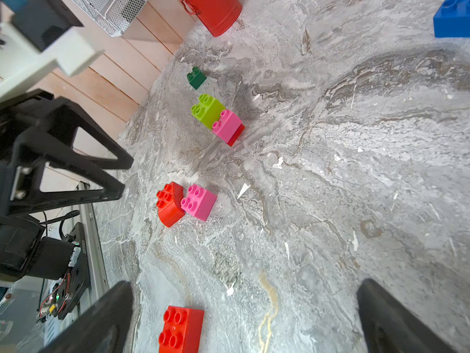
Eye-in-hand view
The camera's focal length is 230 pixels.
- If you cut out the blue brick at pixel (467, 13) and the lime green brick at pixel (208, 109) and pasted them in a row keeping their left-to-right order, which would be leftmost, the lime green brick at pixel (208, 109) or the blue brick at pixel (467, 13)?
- The lime green brick.
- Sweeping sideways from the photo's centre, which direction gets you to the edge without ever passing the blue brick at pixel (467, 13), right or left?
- Left.
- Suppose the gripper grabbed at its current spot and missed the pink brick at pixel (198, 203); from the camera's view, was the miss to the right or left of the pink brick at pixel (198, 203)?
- Right.
